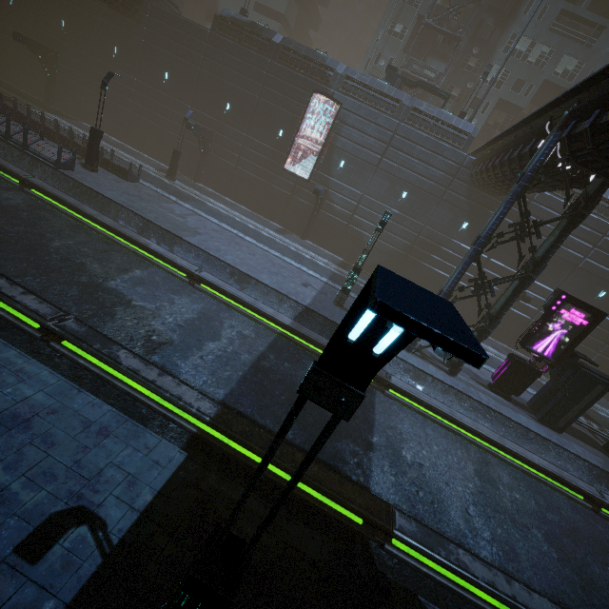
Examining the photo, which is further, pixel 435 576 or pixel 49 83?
pixel 49 83

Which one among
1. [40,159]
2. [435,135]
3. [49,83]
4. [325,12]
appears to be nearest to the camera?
[40,159]

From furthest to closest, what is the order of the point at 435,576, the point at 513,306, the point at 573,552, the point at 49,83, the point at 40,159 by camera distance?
the point at 49,83
the point at 513,306
the point at 40,159
the point at 573,552
the point at 435,576

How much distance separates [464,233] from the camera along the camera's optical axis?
1019 inches

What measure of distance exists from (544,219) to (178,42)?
34.4 meters

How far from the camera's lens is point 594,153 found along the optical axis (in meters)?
9.99

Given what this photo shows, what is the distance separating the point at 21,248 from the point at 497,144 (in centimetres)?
2550

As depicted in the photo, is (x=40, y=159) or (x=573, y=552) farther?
(x=40, y=159)

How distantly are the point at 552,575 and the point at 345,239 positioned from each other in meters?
24.3

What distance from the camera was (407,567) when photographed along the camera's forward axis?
7.27 metres

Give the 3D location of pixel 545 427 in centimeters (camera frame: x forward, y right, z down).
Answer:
(1541, 1220, 623)

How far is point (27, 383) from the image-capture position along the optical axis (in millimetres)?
6039

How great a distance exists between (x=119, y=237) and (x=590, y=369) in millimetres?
23566

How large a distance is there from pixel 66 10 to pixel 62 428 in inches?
1631

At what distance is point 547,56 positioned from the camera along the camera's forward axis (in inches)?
1250

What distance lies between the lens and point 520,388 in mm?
15938

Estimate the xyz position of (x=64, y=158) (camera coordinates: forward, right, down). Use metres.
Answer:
(17.05, -13.45, -8.18)

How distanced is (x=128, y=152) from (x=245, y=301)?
24109 mm

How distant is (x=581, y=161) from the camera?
11.3 meters

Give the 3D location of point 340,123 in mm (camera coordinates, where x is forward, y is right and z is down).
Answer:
(25609, 3001, -15246)

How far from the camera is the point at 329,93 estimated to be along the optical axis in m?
25.1

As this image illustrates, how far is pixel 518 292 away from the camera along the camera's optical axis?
13914 millimetres

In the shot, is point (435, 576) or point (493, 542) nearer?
point (435, 576)
